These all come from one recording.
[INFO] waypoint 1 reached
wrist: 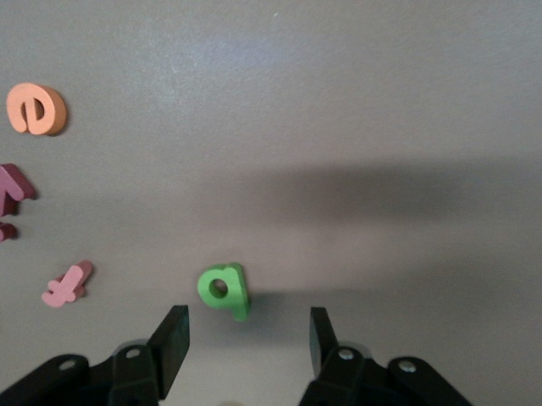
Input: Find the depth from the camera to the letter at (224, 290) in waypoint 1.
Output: 7.4 inches.
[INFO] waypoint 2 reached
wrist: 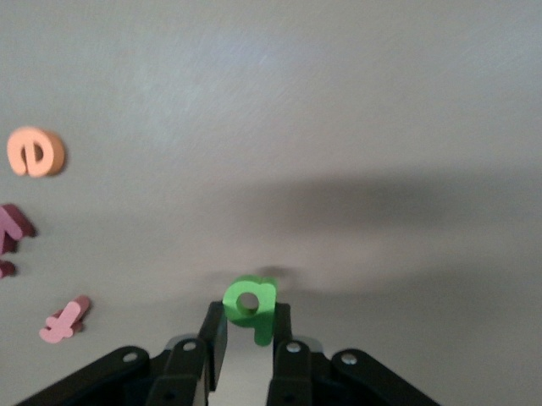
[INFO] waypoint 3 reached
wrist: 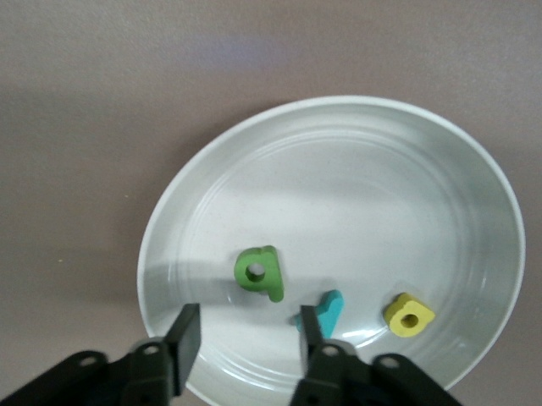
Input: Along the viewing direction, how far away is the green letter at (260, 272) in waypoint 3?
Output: 7.3 inches.
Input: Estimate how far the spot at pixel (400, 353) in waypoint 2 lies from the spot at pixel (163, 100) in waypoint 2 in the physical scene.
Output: 7.5 inches.
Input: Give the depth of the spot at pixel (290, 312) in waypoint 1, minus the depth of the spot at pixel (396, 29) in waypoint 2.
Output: 1.2 inches.
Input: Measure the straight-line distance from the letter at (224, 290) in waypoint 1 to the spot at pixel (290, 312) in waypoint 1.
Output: 1.6 inches.
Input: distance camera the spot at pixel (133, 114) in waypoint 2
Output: 6.8 inches.
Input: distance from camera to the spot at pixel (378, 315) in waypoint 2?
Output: 7.2 inches.
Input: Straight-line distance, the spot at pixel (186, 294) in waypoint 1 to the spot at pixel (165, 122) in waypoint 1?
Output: 3.9 inches.
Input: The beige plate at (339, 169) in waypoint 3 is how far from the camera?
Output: 6.7 inches.
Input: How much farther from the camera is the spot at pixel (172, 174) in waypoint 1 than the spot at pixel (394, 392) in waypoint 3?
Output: 3.2 inches.
